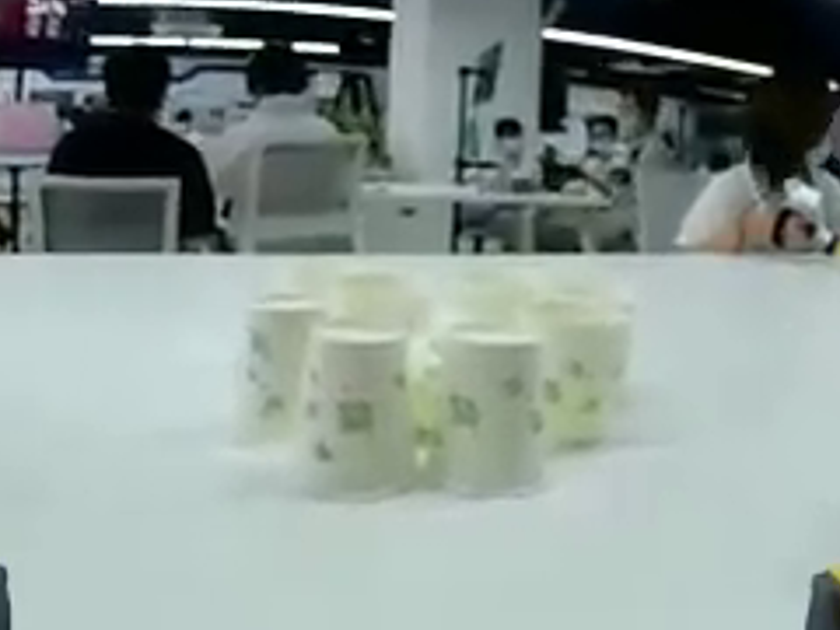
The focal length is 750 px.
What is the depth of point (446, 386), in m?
0.386
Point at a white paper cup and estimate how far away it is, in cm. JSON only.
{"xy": [491, 435], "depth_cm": 37.7}
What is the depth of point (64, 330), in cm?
66.2
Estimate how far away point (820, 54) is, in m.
4.580
